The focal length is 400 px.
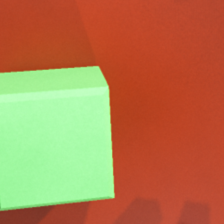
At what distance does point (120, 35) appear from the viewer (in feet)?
0.372

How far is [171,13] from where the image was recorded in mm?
113

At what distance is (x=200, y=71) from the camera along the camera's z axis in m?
0.120

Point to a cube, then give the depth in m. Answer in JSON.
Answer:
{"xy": [49, 137], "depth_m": 0.091}

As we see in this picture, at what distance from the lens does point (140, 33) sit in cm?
11.4
